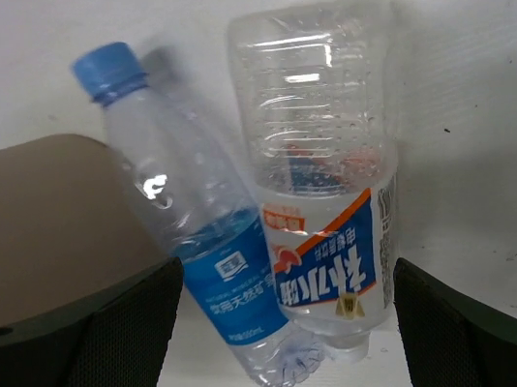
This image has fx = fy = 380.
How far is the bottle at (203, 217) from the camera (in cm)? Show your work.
Real size ≈ 22.6 cm
Opposite edges: (91, 52), (310, 373)
Size in pixels = √((310 - 91)² + (373 - 52)²) = 389 px
Depth = focal length × real size / size in pixels = 380 × 22.6 / 389 = 22.1 cm
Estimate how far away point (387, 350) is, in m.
0.283
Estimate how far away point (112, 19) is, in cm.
22.1
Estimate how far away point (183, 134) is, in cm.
20.9
